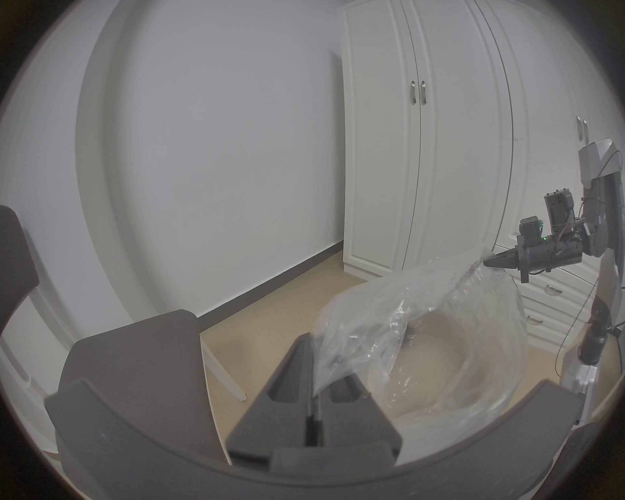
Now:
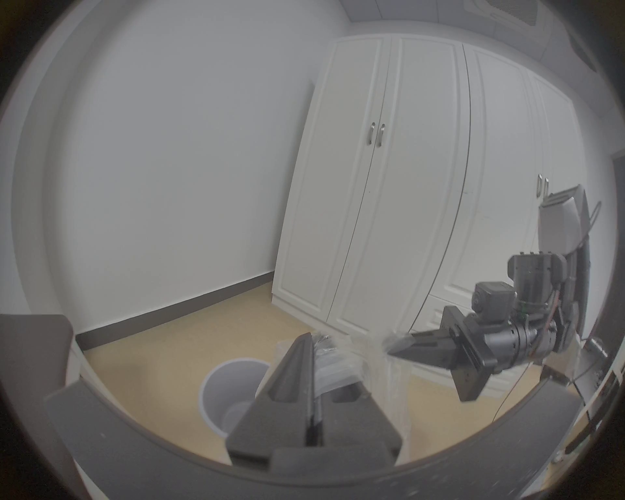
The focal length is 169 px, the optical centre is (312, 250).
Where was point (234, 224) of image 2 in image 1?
[300, 204]
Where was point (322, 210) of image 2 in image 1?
[381, 175]
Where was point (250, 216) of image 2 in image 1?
[312, 194]
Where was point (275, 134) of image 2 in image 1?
[316, 111]
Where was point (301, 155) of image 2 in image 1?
[349, 126]
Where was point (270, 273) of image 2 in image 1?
[339, 244]
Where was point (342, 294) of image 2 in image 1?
[413, 253]
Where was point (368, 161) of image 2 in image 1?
[417, 120]
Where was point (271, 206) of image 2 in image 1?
[328, 181]
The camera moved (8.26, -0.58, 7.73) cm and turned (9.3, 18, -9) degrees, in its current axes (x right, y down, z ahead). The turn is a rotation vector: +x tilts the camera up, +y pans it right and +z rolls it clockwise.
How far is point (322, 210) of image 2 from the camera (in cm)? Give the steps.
In image 1: (381, 175)
Lens distortion: too large to triangulate
Depth by eye ≈ 81.1 cm
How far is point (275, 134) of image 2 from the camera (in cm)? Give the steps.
In image 1: (316, 111)
Lens distortion: too large to triangulate
Depth by eye ≈ 87.4 cm
